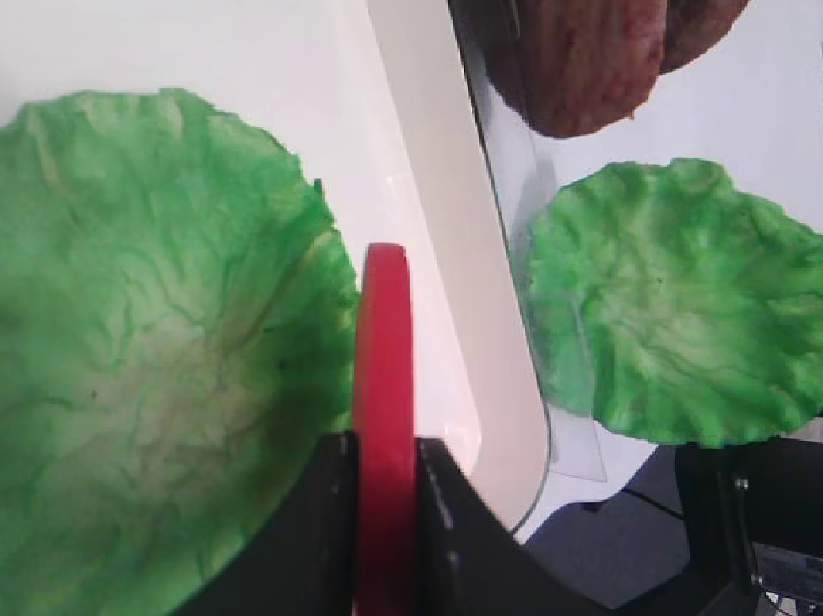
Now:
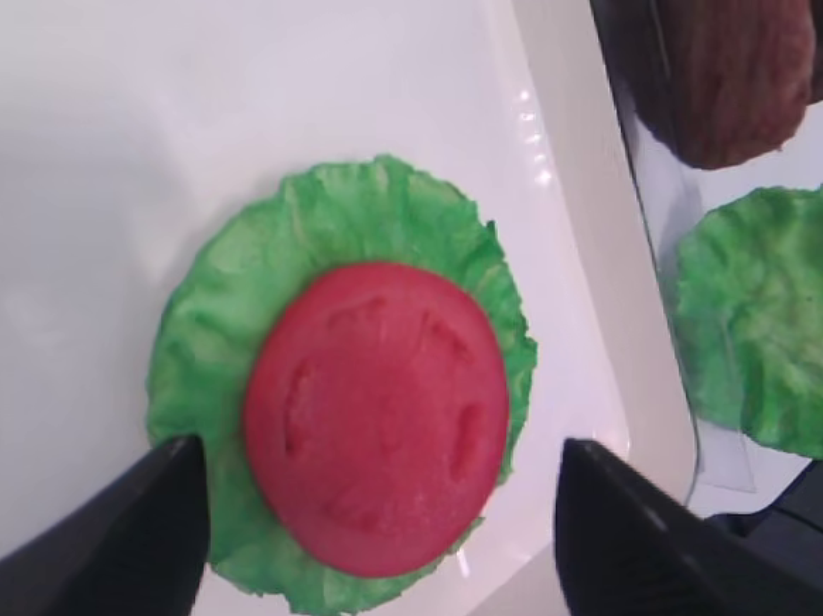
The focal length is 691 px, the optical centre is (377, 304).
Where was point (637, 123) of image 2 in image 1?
[488, 87]
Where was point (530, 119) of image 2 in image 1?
[372, 72]
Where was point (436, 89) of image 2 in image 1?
[256, 23]
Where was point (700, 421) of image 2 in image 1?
[553, 409]
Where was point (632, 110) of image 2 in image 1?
[483, 72]
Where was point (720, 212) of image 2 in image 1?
[573, 189]
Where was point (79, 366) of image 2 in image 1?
out of view
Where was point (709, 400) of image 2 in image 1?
[561, 386]
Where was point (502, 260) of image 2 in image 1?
[332, 227]
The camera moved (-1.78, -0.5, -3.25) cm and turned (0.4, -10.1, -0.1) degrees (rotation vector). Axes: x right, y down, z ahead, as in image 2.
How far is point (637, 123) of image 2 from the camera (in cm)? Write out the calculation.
In image 1: (488, 87)
Lens distortion: small
Corrected for the turn = (488, 87) rotated by (-0.4, 10.1, 0.1) degrees = (618, 83)
Parallax in y = 83 - 123 = -40 px
Pixels from centre = 83 - 304 = -221 px
Depth = (focal length * move down - pixels from centre * move ahead) / parallax = (691 * (-0.5) - (-221) * (-3.25)) / (-40) = (-345.5 - 718.25) / (-40) = -1063.75 / (-40) = 26.6 cm
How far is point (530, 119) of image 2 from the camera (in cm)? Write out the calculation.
In image 1: (372, 72)
Lens distortion: small
Corrected for the turn = (372, 72) rotated by (-0.4, 10.1, 0.1) degrees = (495, 74)
Parallax in y = 74 - 119 = -45 px
Pixels from centre = 74 - 304 = -230 px
Depth = (focal length * move down - pixels from centre * move ahead) / parallax = (691 * (-0.5) - (-230) * (-3.25)) / (-45) = (-345.5 - 747.5) / (-45) = -1093 / (-45) = 24.3 cm
